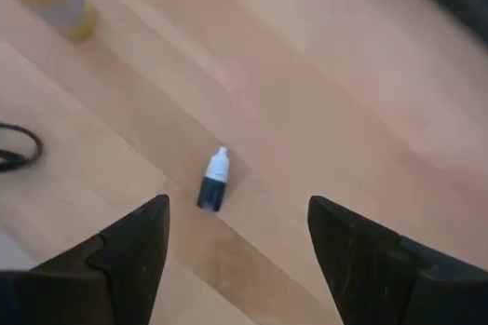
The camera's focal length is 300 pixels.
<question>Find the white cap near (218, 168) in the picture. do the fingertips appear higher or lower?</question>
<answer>lower</answer>
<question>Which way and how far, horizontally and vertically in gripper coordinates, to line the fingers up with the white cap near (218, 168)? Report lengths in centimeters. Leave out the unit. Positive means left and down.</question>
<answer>[0.8, 2.6]</answer>
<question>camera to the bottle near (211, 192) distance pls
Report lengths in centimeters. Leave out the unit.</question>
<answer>22.3</answer>
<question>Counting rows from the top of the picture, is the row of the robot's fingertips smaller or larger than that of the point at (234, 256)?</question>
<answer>smaller</answer>
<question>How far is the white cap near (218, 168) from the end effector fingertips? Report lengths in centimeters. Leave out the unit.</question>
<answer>11.6</answer>
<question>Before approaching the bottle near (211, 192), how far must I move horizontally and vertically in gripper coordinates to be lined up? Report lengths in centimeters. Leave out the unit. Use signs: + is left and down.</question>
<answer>[1.3, 4.2]</answer>
